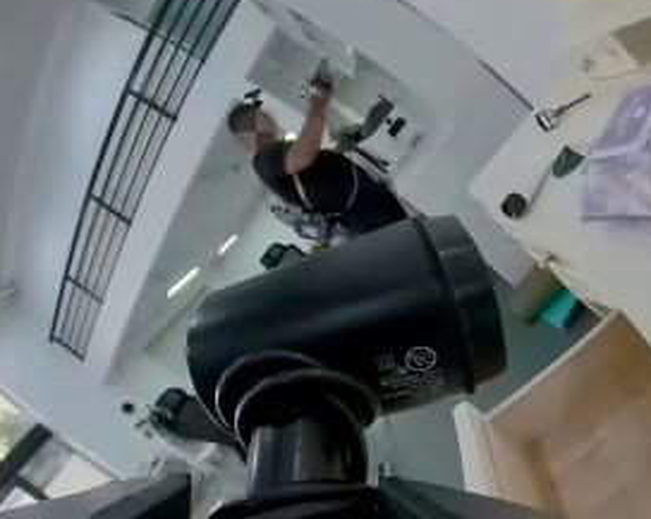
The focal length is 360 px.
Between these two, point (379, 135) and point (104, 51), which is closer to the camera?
point (379, 135)

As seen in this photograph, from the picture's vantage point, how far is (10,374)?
3885mm

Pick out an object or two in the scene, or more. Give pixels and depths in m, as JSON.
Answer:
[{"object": "hair dryer", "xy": [348, 326], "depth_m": 0.117}]

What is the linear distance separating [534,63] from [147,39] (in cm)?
401.3

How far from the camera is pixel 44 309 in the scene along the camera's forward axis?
4647 mm

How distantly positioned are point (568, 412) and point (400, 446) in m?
1.487

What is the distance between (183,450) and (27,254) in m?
3.730

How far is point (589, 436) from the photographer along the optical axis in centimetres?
33.4

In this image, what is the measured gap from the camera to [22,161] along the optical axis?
3865 millimetres

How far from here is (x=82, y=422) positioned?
4035mm

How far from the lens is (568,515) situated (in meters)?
0.290

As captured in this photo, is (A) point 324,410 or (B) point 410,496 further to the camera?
(A) point 324,410

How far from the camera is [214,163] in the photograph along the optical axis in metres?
4.116

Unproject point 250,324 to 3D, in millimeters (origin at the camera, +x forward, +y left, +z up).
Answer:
(121, 26, -22)

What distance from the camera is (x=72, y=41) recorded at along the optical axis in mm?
3468

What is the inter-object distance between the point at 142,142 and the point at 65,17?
1.914 m

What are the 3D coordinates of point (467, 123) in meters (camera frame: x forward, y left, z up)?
(1.358, -0.551, 0.529)

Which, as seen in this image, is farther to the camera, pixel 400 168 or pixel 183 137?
pixel 183 137
